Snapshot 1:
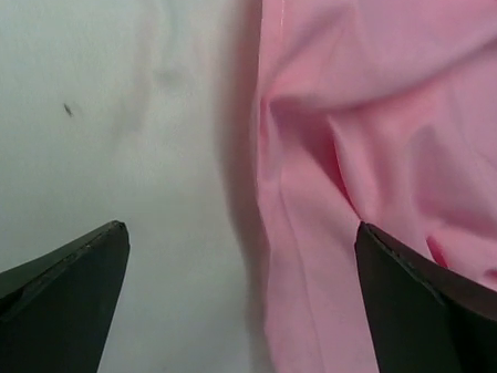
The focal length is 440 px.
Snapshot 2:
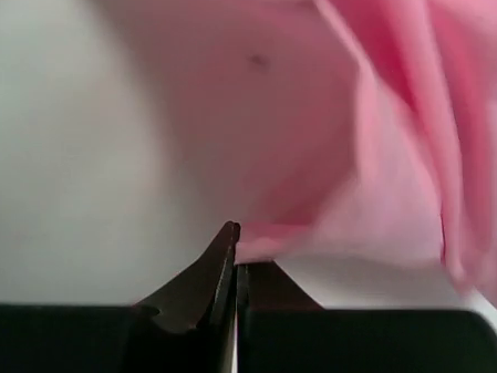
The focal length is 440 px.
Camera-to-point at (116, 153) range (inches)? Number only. 11.8
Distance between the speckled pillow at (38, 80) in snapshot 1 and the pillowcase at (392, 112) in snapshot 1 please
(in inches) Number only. 7.1
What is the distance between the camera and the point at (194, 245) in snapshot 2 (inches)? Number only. 12.3
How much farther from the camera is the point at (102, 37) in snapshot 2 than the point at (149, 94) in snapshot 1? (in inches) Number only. 3.8
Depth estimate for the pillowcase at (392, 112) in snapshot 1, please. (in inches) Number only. 9.4
